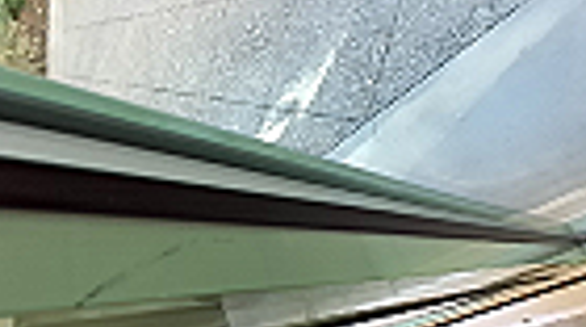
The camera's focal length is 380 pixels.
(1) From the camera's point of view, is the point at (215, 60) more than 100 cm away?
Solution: Yes
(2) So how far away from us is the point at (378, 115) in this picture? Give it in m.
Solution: Close to 1.196 m.
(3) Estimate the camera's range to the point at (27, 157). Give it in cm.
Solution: The depth is 13.3 cm.
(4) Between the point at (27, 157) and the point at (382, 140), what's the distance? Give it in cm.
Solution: It's about 111.1 cm.
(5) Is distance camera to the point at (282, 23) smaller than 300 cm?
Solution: Yes
